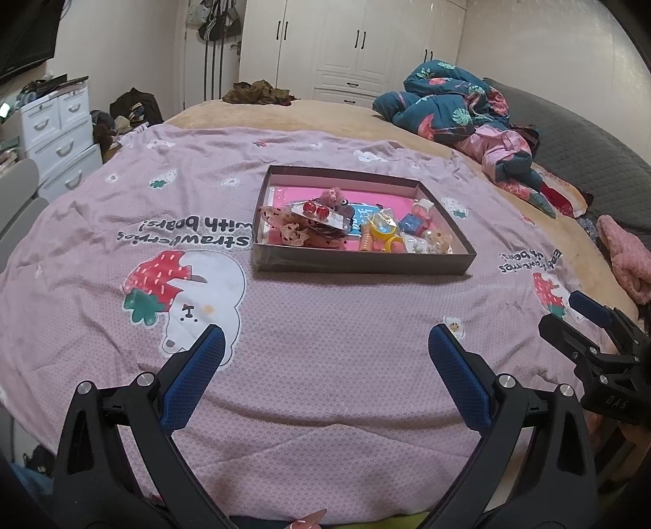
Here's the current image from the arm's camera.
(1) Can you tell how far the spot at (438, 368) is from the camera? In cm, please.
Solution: About 10 centimeters.
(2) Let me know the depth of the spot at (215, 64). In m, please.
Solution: Roughly 2.20 meters.
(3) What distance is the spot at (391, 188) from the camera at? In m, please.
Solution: Around 0.48 meters.
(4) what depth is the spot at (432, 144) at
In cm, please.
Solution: I'd say 101 centimeters.
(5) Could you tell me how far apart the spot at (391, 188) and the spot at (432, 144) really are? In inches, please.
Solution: I get 30 inches.
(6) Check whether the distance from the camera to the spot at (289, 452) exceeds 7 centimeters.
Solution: Yep.
